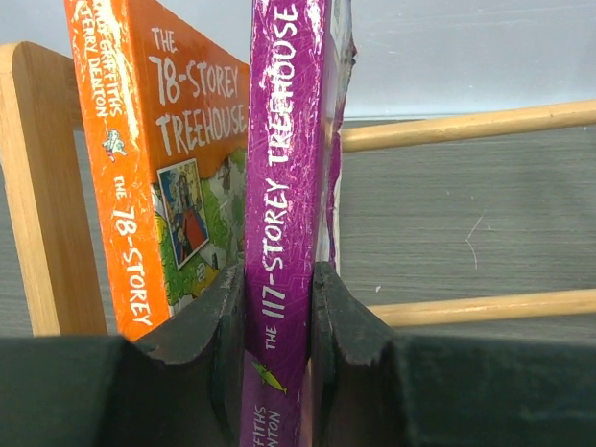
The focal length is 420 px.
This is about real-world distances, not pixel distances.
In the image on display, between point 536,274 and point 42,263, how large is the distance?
0.329 m

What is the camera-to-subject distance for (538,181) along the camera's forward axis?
38.1 cm

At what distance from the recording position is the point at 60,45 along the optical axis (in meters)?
0.462

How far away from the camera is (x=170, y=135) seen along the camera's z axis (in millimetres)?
158

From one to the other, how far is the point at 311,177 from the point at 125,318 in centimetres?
8.7

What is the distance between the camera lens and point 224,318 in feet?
0.303

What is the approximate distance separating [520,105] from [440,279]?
0.246 metres

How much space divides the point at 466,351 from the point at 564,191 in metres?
0.403

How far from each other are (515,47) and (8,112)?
43.3 centimetres

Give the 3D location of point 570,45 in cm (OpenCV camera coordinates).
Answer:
(25.8, -16.9, 40.1)

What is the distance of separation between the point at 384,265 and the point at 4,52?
287mm

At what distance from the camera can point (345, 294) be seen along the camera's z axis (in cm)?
11.1

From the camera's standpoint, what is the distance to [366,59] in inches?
17.16

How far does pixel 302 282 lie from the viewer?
0.411 ft

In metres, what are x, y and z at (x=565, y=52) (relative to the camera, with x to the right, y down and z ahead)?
(0.257, -0.165, 0.407)

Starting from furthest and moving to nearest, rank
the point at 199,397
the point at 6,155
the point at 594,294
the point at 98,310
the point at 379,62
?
the point at 379,62 → the point at 594,294 → the point at 98,310 → the point at 6,155 → the point at 199,397

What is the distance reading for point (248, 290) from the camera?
0.127 meters

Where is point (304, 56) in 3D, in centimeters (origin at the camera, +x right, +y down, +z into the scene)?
(0.2, -4.6, 11.3)

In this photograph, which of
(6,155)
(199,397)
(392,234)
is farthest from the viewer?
(392,234)

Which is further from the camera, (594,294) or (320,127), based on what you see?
(594,294)

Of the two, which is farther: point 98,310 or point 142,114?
point 98,310

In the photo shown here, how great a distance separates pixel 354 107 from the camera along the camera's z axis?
0.480m

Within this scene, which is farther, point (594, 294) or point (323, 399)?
point (594, 294)
